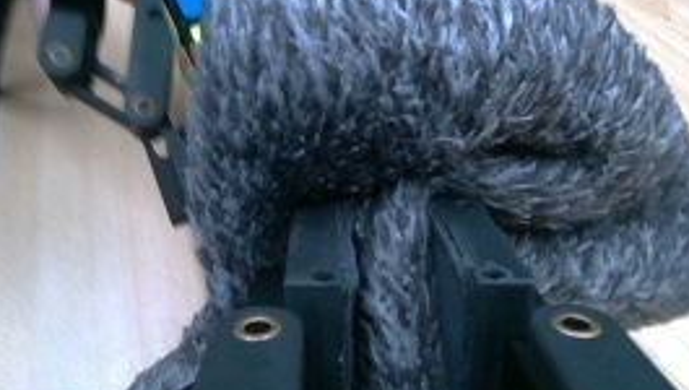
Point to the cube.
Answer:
[191, 3]

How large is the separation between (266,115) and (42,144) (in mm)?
229

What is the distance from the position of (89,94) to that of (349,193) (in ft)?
0.267

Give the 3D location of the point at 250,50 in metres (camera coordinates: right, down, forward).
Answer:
(-0.014, -0.021, 0.082)

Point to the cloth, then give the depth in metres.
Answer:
(464, 105), 0.087 metres

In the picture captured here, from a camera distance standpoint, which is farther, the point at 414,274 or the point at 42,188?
the point at 42,188

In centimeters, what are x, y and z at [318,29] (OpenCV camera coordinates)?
(-0.4, -2.4, 8.3)

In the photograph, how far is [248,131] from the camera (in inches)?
3.32

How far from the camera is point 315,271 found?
3.03 inches

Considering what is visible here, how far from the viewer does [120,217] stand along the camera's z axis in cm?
24.2

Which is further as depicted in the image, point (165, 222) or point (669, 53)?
point (669, 53)

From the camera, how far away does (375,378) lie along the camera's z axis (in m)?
0.085

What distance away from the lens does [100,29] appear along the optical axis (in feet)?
0.472

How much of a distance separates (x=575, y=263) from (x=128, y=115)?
105 millimetres

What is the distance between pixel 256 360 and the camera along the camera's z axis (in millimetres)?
63

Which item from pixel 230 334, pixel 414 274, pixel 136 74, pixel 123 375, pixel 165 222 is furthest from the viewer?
pixel 165 222

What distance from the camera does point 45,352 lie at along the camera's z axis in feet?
0.652

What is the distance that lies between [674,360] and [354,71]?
0.193 meters

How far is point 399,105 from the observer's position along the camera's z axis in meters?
0.086
